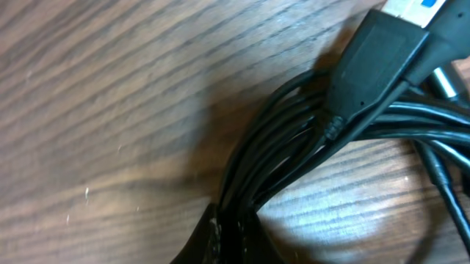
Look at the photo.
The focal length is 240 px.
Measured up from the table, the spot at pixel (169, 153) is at 0 mm.
